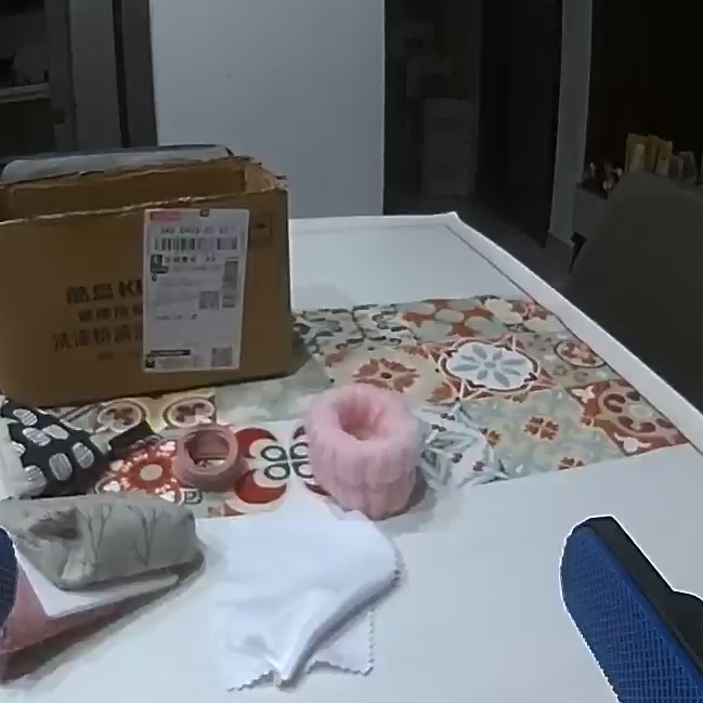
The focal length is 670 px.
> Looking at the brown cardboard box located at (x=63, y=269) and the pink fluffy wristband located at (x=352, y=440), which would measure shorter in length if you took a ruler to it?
The pink fluffy wristband
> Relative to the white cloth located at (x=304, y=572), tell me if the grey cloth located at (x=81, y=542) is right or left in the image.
Left
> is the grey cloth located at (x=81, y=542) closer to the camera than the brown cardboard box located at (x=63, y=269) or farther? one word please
Closer
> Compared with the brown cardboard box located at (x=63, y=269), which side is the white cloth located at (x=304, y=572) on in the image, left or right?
Right
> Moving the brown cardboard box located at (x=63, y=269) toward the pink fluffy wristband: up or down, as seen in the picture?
Down
